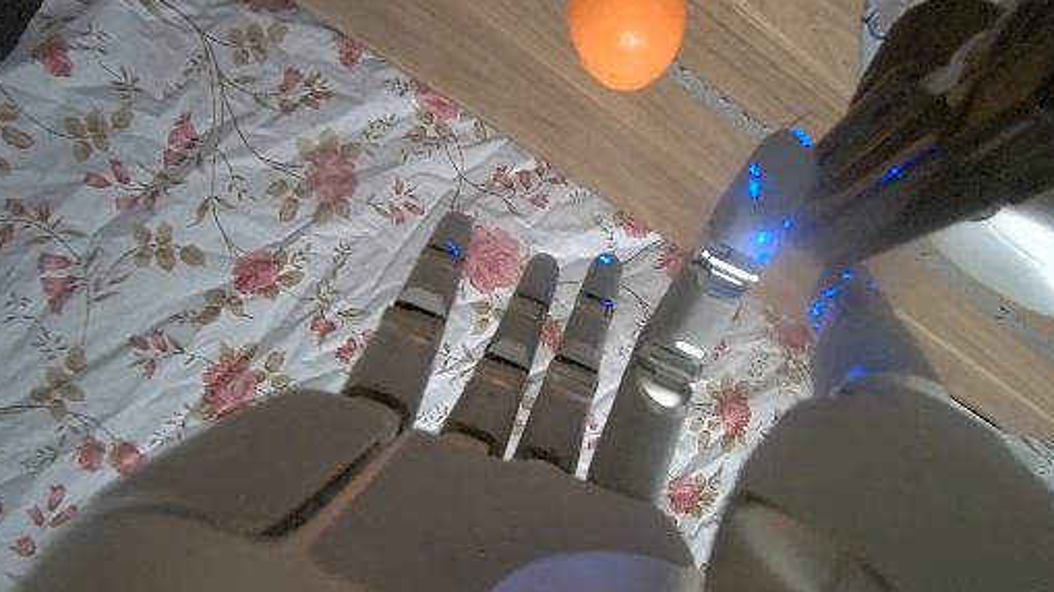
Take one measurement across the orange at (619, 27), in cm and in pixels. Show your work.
Physical span ≈ 6.7 cm
Opposite edges: (570, 27), (682, 27)
Span in the image = 682 − 570 = 112 px
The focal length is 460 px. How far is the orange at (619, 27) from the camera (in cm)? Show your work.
Depth = focal length × physical span ÷ span in the image = 460 × 6.7 ÷ 112 = 27.5 cm
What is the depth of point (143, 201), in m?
0.480
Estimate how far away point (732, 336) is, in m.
0.655
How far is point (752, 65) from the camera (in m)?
0.332
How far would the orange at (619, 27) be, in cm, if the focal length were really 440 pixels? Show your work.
Depth = focal length × physical span ÷ span in the image = 440 × 6.7 ÷ 112 = 26.3 cm
